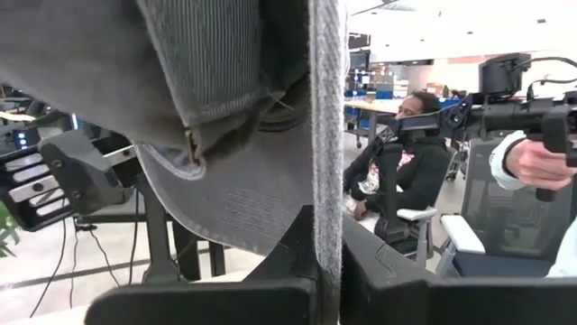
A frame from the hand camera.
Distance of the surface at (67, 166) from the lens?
20.3 centimetres
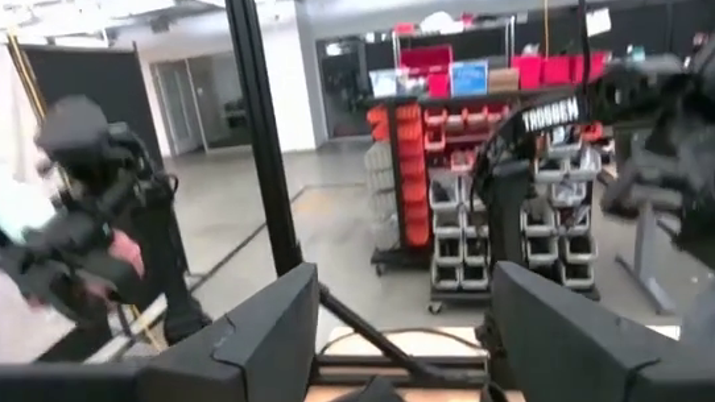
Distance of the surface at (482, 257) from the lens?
250.8 centimetres
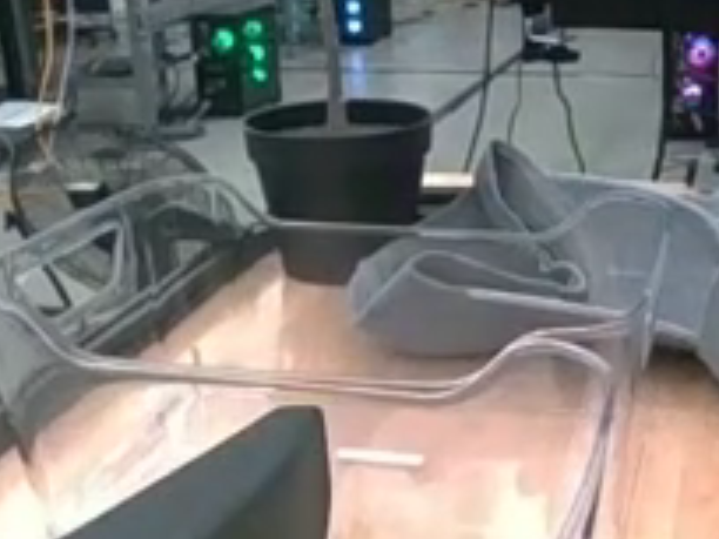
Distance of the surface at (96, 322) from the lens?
65.7 centimetres
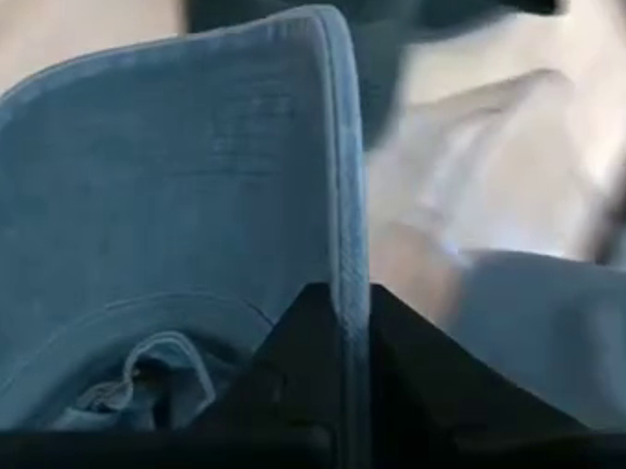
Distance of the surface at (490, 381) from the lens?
7.0 centimetres
